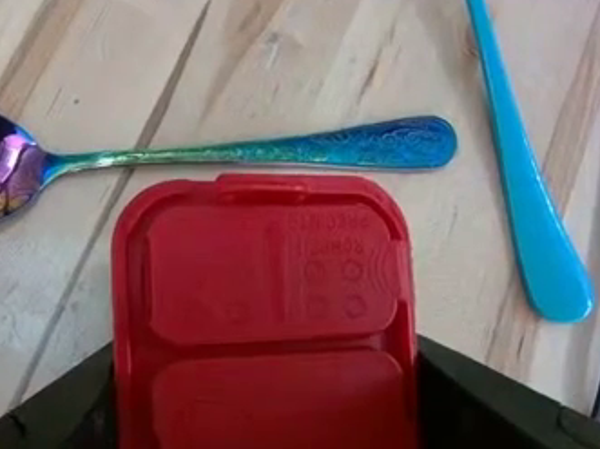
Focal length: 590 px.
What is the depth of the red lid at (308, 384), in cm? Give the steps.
Real span: about 4.6 cm
Edges: (112, 388), (415, 383)
Span in the image = sqrt((415 - 112)^2 + (388 - 383)^2) = 303 px
Distance from the camera = focal length * real span / span in the image = 590 * 4.6 / 303 = 9.0 cm
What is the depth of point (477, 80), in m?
0.192
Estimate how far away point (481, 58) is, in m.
0.188
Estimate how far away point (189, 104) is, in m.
0.178
